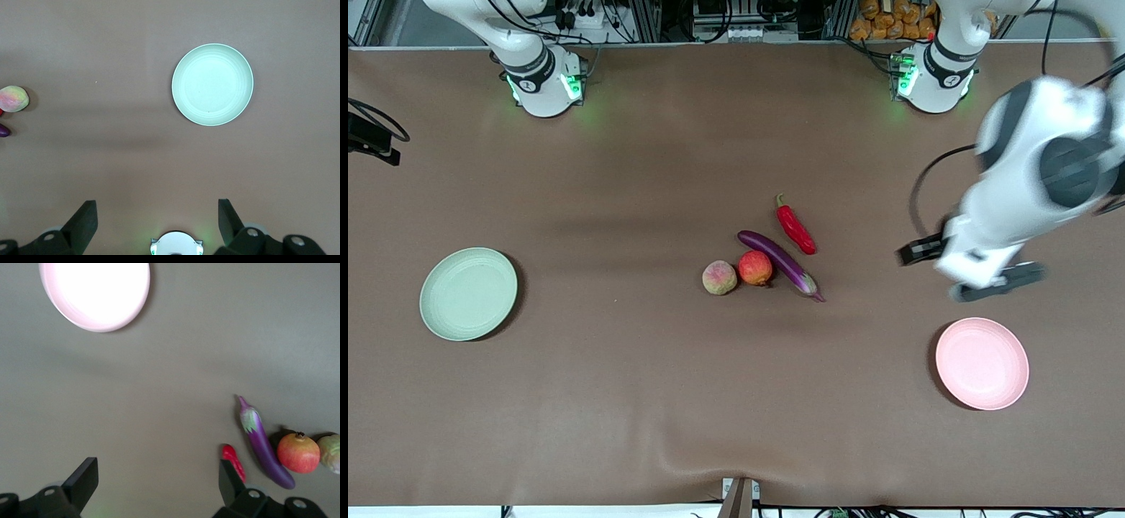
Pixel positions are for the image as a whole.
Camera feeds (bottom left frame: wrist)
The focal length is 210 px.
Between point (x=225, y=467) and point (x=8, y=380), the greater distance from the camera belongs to point (x=8, y=380).
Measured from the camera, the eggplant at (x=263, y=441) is 0.427 m away.
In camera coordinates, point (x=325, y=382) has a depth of 0.417 m.
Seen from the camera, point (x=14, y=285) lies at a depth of 0.411 m.
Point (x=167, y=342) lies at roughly 0.418 m from the camera.
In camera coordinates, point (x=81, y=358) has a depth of 0.442 m.
